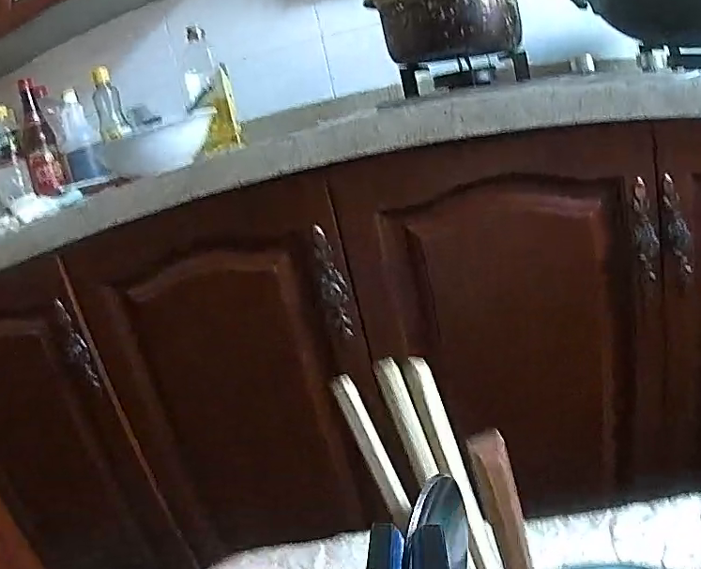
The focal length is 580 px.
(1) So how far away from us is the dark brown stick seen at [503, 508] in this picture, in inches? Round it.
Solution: 6 in
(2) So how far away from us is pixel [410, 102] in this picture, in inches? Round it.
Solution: 28 in
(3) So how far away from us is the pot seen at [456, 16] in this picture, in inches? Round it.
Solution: 30 in
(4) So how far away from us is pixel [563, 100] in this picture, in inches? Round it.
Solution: 24 in
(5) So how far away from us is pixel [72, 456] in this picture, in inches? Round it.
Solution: 35 in
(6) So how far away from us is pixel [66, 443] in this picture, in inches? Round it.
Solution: 34 in
